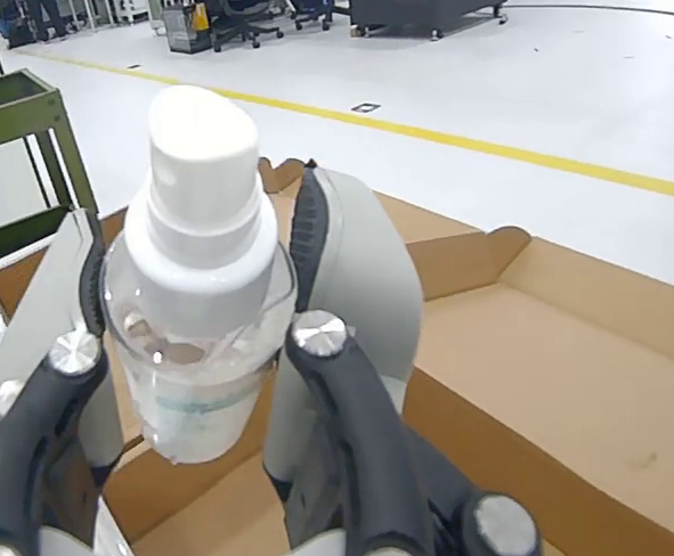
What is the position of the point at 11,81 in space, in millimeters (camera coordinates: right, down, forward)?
(-665, -398, 973)

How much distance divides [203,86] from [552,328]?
3.482m

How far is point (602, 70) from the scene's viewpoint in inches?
111.88

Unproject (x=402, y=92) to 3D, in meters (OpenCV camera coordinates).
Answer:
(0.321, -0.953, 2.865)

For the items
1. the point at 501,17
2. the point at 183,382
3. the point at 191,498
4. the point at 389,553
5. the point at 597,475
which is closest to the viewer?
the point at 389,553

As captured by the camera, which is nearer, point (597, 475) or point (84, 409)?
point (84, 409)

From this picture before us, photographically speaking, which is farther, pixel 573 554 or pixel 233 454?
pixel 233 454

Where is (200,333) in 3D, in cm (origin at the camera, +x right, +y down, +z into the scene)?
(-2.4, 1.0, 9.3)

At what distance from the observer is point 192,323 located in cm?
9.1

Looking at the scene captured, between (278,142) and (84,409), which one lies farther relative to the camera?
(278,142)

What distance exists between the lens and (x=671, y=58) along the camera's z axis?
291.4 centimetres

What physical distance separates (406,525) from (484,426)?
308mm

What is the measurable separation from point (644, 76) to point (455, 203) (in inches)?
59.06

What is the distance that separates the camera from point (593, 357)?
1.480ft

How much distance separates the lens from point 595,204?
5.974 ft

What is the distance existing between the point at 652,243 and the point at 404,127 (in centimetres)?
116.1

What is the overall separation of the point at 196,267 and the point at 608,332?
481 millimetres

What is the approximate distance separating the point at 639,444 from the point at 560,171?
1.810 m

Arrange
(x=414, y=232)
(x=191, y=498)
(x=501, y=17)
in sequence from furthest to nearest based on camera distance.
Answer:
(x=501, y=17), (x=414, y=232), (x=191, y=498)

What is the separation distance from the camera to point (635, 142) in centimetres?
215.4

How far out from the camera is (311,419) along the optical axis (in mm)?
89

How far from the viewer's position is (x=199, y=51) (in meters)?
4.425

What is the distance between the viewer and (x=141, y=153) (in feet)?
8.649
